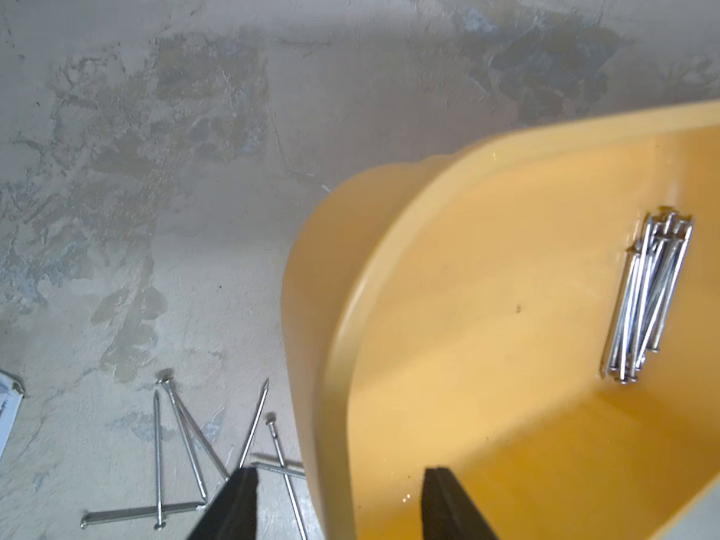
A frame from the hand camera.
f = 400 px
The arm's lateral step to align the jaws with the loose nails at <189, 458> is 10 cm left.
Only counting the approach direction, the loose nails at <189, 458> is forward of the fingertip plane by 10 cm.
